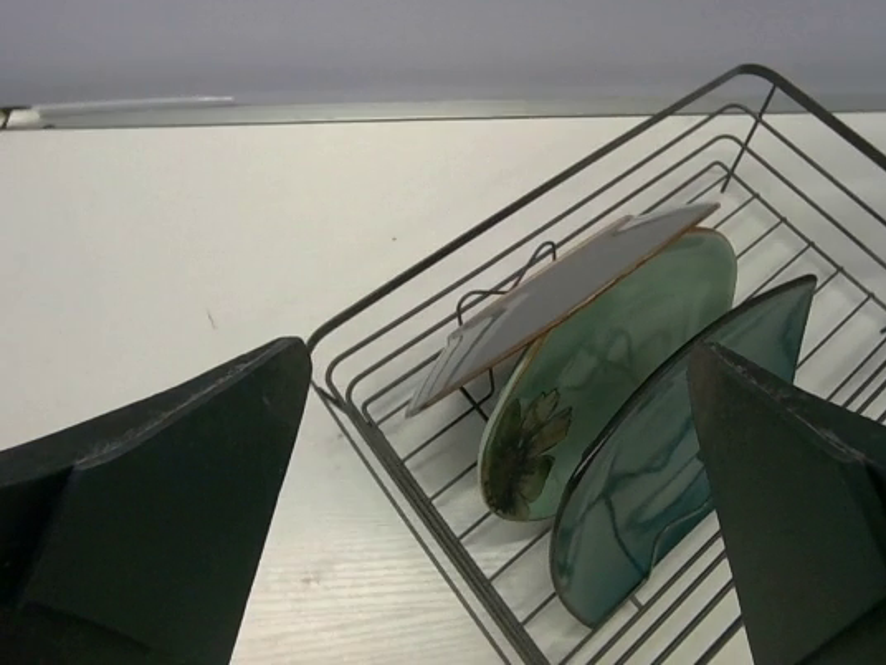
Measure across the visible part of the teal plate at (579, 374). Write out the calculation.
True span ~ 18.5 cm
Opposite edges: (485, 497), (713, 230)
Span in the image = sqrt((713 - 485)**2 + (497 - 230)**2) = 351 px
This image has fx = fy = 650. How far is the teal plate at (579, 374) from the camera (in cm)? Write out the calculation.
Distance = focal length * true span / span in the image = 650 * 18.5 / 351 = 34.3 cm
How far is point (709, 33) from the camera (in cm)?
56.9
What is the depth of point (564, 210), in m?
0.547
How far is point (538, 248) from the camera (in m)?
0.523
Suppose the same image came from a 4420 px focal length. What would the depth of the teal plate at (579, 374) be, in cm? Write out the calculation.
Distance = focal length * true span / span in the image = 4420 * 18.5 / 351 = 233.0 cm
